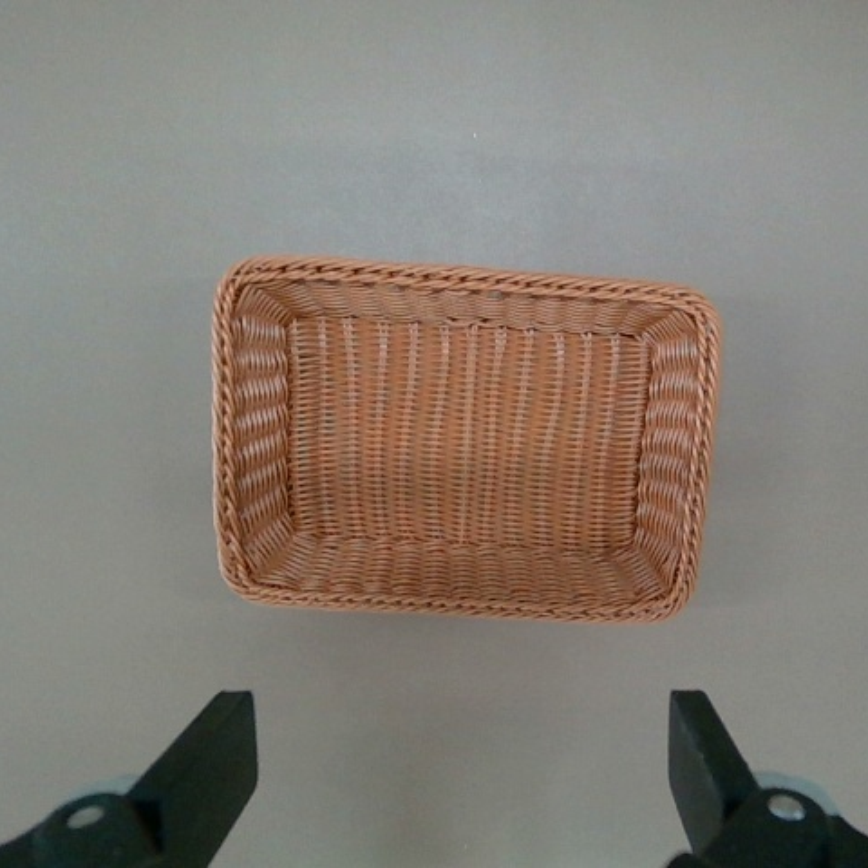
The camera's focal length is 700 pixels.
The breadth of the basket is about 0.24 m.
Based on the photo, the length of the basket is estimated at 0.34 m.
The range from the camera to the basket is 0.54 m.
